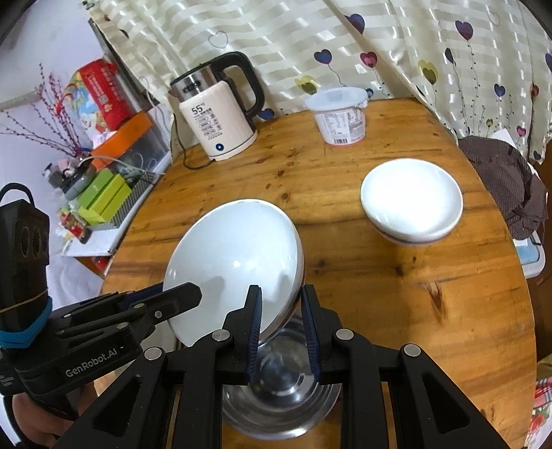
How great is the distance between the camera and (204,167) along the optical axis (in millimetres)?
541

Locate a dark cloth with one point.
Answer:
[503, 183]

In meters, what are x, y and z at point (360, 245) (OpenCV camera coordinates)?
(0.099, 0.024, 0.247)

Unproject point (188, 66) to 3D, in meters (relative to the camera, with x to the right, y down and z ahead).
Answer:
(-0.263, -0.479, 0.510)

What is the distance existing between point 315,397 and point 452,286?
174 mm

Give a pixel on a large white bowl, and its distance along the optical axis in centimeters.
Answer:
[235,255], 18.0 centimeters

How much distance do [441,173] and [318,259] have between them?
0.177m

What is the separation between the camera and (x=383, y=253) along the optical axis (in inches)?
9.00

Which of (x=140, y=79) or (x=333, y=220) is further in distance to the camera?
(x=140, y=79)

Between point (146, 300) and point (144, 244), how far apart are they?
366 millimetres

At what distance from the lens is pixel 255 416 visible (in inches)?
5.74

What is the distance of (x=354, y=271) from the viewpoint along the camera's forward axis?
23.0 cm

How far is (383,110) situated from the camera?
436 mm

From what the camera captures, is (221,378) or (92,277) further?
(92,277)

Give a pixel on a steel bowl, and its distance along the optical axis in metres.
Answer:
(278, 386), 0.174 metres

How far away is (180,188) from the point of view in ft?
1.702

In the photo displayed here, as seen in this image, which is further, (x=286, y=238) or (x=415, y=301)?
(x=415, y=301)

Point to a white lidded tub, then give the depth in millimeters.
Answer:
(338, 118), 336 millimeters

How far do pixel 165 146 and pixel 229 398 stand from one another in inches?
34.97

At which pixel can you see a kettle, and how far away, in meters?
[220, 114], 0.445 meters

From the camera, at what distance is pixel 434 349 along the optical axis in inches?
5.61

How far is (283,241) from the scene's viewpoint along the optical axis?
0.504 ft
